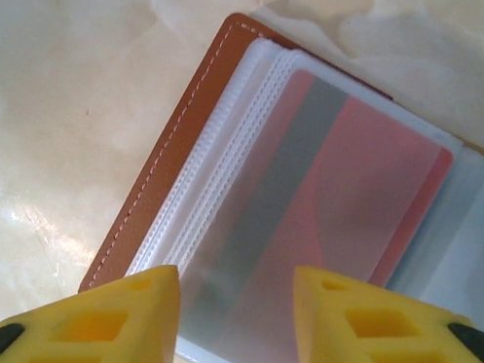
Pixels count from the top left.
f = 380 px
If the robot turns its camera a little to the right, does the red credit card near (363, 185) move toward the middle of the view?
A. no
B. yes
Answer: B. yes
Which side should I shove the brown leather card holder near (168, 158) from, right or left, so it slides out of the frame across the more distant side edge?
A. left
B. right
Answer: A. left
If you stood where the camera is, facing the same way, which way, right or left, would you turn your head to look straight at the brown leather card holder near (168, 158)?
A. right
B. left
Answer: B. left
